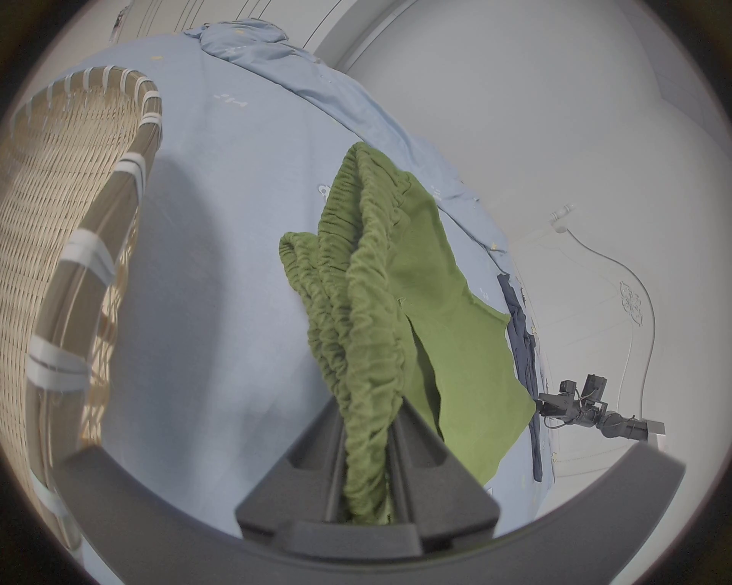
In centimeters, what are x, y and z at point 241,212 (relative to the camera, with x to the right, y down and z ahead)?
(-9.5, -6.1, 12.9)

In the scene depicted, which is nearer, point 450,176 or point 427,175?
point 427,175

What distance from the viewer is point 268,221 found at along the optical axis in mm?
142

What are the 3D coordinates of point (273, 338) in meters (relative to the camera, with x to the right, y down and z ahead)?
(-0.057, 0.028, 0.113)

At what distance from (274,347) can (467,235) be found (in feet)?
2.073

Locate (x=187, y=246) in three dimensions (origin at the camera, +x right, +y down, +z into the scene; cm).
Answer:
(-11.1, -2.8, 9.5)

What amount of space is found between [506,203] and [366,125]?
1.461 meters

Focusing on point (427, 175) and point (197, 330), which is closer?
point (197, 330)

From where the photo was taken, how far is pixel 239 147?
147 mm

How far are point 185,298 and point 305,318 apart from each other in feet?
0.250

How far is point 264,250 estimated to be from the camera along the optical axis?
5.15 inches

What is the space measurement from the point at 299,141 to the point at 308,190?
10.2cm

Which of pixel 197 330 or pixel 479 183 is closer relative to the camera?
pixel 197 330

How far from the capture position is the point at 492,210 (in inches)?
54.21

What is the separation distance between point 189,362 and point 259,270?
0.071m

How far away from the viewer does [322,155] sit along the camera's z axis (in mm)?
233

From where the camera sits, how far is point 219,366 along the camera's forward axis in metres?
0.086

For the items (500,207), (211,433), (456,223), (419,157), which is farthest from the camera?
(500,207)

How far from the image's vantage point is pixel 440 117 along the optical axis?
0.978 m

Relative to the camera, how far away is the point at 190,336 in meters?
0.082

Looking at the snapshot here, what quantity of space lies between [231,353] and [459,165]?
1.688 meters

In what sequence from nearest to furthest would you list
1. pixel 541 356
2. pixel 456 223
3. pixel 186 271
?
pixel 186 271, pixel 456 223, pixel 541 356

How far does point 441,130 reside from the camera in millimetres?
1050
